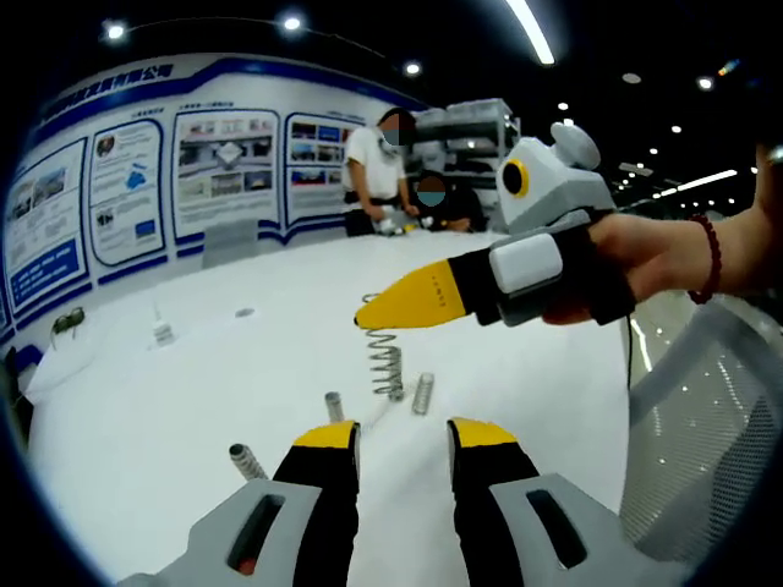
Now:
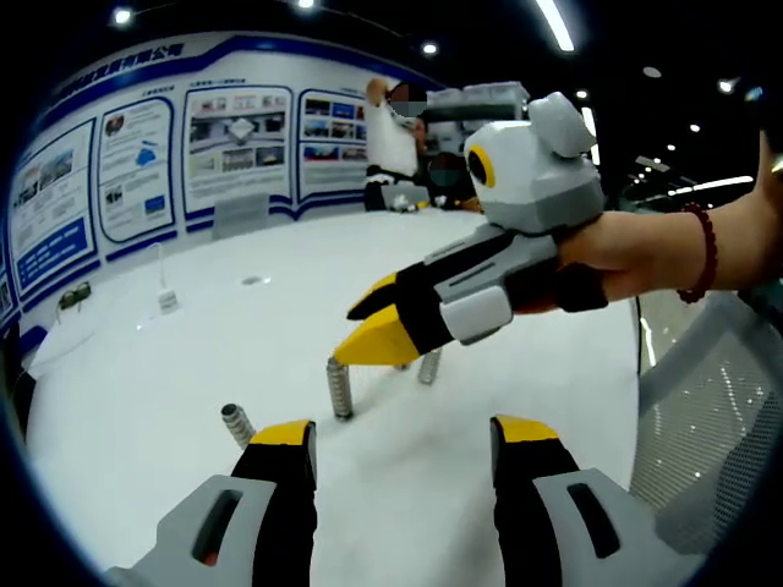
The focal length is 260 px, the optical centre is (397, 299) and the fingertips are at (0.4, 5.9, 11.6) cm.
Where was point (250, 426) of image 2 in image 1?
[257, 465]
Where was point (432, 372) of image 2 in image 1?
[425, 402]
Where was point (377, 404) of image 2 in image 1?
[376, 435]
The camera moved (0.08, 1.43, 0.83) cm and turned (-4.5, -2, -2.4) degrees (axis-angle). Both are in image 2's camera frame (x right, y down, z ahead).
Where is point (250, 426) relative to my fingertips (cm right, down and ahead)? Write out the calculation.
In image 1: (257, 465)
Lens distortion: too large to triangulate
Estimated depth ≈ 13.2 cm
Right of the camera ≈ -9.4 cm
Down from the camera ≈ 8.1 cm
Offset = (right, down, depth) - fingertips = (-9.4, 8.1, 13.2) - (0.4, 5.9, 11.6) = (-9.8, 2.2, 1.6) cm
If I closed now, would that point be between the fingertips? no
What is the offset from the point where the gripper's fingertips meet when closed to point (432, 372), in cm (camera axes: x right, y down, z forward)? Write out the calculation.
In image 1: (425, 402)
Lens distortion: small
Corrected for the turn = (425, 402) rotated by (4.5, 2, 2.4) degrees = (429, 381)
Shift in y = 381 - 372 = 9 px, too small to triangulate
Estimated depth ≈ 23.5 cm
Right of the camera ≈ 3.2 cm
Down from the camera ≈ 6.8 cm
Offset = (right, down, depth) - fingertips = (3.2, 6.8, 23.5) - (0.4, 5.9, 11.6) = (2.8, 0.9, 11.9) cm
If I closed now, would that point be between the fingertips? no
